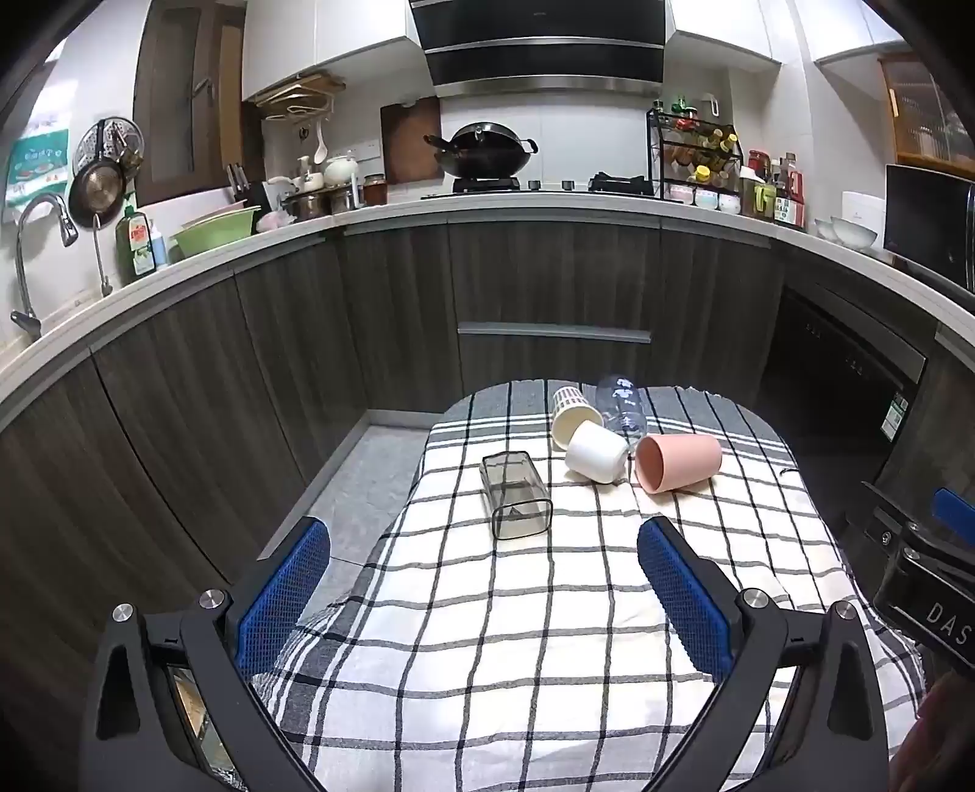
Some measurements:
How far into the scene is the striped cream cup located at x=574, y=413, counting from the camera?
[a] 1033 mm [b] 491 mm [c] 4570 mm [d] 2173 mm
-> b
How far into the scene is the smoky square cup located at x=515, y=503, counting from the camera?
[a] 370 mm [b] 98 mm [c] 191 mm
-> a
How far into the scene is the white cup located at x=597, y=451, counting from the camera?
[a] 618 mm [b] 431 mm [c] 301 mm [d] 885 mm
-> b
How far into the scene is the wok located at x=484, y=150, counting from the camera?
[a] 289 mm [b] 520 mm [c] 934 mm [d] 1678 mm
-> c
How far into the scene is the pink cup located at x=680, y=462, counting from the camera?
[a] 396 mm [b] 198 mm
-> a
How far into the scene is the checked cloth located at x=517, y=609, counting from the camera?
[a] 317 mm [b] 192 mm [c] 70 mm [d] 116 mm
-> a
